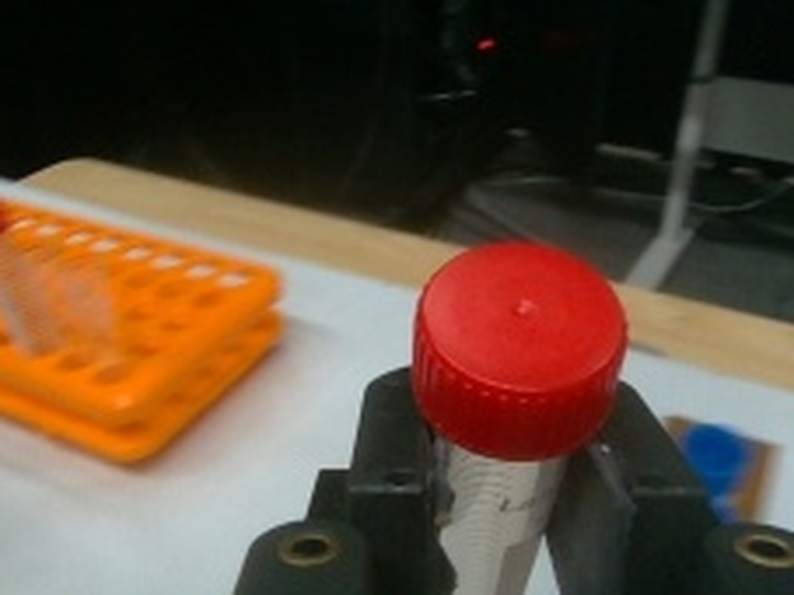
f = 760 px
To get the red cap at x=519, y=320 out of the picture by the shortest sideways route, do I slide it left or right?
right

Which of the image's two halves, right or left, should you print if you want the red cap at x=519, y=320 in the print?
right

